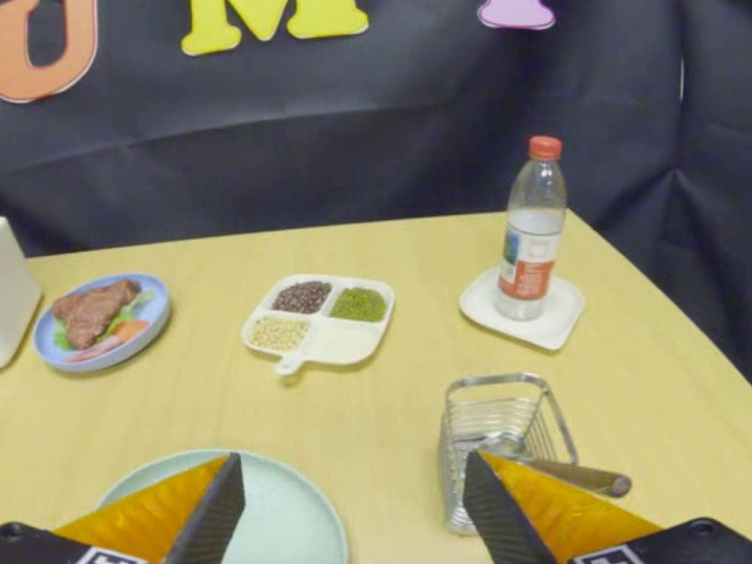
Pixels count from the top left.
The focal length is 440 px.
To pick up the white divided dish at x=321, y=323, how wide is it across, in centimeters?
16.4 centimeters
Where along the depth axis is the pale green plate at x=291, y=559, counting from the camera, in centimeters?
24.8 centimeters
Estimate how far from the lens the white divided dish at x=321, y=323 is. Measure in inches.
19.3 inches
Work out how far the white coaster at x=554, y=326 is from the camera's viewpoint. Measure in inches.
18.6 inches
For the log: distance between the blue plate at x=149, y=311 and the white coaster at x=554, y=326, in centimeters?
49.4 centimeters
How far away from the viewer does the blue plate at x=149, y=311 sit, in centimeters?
51.6 centimeters
